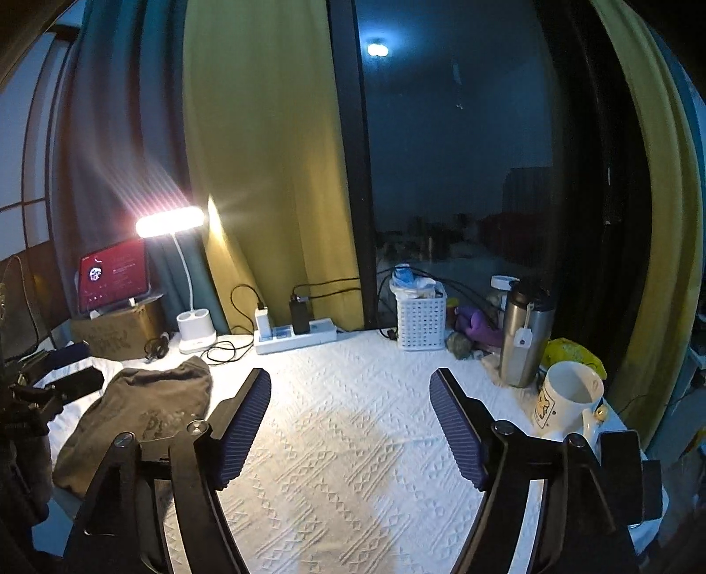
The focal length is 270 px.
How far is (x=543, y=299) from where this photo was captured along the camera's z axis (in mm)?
341

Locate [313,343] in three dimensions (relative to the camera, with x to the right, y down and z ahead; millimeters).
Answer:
(-85, 91, 621)

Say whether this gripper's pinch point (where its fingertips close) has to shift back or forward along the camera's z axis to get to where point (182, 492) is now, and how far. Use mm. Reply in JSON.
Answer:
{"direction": "back", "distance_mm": 81}

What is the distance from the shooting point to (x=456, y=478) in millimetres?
274

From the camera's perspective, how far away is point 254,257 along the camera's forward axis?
1.896 feet

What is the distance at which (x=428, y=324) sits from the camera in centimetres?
55.3

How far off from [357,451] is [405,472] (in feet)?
0.248

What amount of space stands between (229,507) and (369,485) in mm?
180

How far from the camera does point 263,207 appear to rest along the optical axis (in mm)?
536

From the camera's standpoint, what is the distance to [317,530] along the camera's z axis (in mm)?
226

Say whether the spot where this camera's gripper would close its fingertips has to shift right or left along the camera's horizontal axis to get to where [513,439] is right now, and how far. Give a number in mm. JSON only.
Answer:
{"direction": "right", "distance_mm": 50}

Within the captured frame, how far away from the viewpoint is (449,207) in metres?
0.620

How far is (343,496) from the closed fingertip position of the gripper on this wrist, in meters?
0.242

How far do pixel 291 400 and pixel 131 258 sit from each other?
551mm

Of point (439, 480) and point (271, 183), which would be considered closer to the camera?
point (439, 480)

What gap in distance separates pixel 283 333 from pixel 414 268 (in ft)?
1.141

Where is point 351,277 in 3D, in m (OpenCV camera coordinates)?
(0.002, -0.058, 0.596)

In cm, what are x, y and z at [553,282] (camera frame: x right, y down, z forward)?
(61.3, -6.4, 66.3)

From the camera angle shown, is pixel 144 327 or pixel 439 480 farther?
pixel 144 327

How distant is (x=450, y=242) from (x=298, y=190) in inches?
15.37

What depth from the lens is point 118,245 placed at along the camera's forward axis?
521mm

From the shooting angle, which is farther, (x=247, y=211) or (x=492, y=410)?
(x=247, y=211)

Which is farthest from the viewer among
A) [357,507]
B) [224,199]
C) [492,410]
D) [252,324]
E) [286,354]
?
[252,324]

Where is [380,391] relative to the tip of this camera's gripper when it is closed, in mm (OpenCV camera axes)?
(50, 115, 325)

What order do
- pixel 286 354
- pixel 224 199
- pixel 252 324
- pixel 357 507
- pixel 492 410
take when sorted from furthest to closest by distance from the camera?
pixel 252 324, pixel 286 354, pixel 224 199, pixel 492 410, pixel 357 507

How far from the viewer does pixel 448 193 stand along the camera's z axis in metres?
0.608

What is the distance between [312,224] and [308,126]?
205 mm
